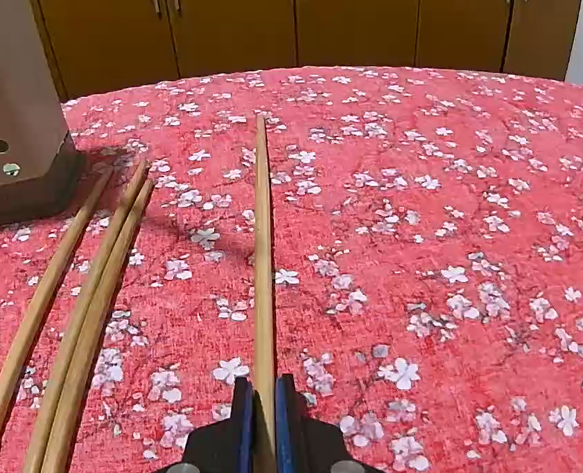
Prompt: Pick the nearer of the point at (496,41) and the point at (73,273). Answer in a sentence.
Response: Of the point at (496,41) and the point at (73,273), the one in front from the camera's view is the point at (73,273).

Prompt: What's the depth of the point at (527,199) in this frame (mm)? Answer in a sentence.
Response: From where the picture was taken, the point at (527,199) is about 203 millimeters away.

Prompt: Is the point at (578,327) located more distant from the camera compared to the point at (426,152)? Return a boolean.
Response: False

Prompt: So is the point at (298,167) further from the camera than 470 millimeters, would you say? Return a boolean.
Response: False

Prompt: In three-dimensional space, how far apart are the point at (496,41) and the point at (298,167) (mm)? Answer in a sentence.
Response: The vector from the point at (496,41) to the point at (298,167) has a length of 1550 millimeters.

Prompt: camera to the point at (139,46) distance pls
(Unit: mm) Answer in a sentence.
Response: The point at (139,46) appears at a camera distance of 1182 millimeters.

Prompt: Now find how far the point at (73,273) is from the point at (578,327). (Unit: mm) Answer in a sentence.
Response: The point at (578,327) and the point at (73,273) sit about 215 millimeters from each other.

